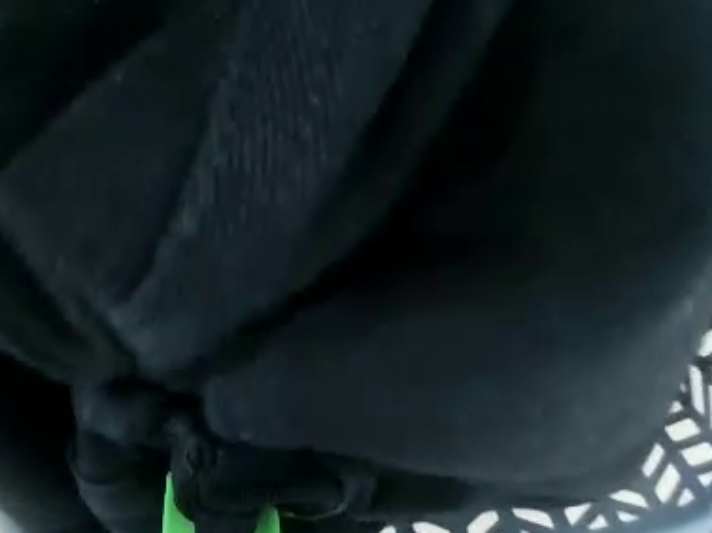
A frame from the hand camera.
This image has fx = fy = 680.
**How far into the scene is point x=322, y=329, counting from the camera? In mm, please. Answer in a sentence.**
In this image, the depth of point x=322, y=329 is roughly 106 millimeters.

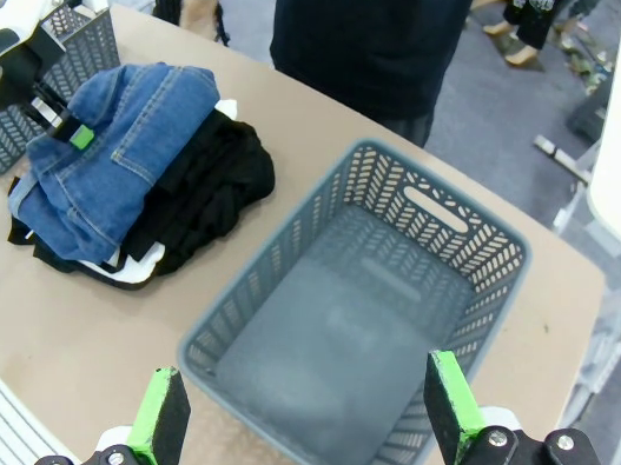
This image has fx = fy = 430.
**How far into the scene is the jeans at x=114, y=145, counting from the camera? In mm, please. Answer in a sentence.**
In this image, the depth of the jeans at x=114, y=145 is roughly 406 millimeters.

